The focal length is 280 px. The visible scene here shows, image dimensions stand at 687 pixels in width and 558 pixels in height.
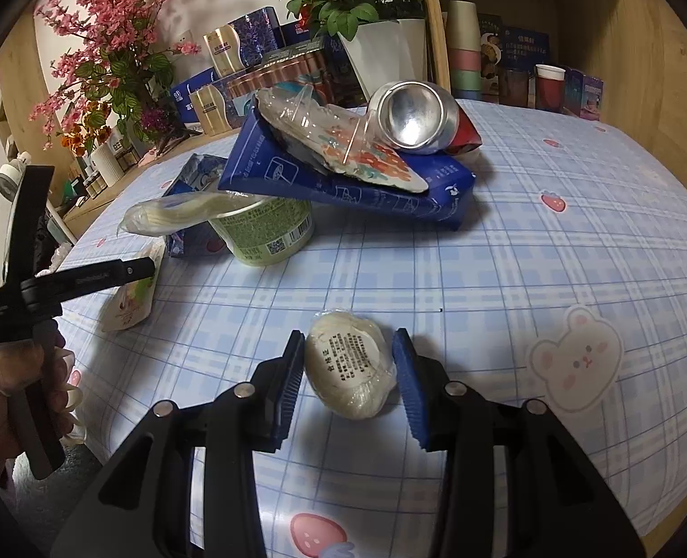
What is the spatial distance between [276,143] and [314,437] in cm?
13.1

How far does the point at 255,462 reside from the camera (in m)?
0.106

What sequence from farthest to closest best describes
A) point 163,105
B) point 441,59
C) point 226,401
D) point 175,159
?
1. point 163,105
2. point 175,159
3. point 441,59
4. point 226,401

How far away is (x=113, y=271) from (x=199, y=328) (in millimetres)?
82

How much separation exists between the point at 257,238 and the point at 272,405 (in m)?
0.125

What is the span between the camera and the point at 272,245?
0.592 ft

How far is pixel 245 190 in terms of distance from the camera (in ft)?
0.405

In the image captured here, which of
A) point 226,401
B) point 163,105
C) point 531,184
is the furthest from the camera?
point 163,105

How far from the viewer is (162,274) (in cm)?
22.1

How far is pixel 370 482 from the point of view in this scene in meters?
0.093

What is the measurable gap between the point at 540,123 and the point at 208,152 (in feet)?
1.988

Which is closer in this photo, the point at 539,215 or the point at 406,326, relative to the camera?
the point at 406,326

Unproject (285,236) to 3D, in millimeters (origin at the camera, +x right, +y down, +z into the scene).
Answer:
(-39, -29, 181)

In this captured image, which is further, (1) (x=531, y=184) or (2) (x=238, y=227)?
(1) (x=531, y=184)

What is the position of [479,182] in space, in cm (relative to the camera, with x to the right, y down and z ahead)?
(12.0, -8.5, 21.3)

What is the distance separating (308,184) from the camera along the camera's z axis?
11.8 centimetres

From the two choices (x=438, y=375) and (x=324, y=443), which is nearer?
(x=438, y=375)

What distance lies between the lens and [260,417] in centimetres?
7.0

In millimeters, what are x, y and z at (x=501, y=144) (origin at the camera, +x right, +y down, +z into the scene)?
(184, -156, 258)

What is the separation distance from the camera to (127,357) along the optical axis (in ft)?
0.534

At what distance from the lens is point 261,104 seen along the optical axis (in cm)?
11.1

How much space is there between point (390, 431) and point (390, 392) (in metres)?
0.019

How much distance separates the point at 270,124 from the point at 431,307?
0.398 feet
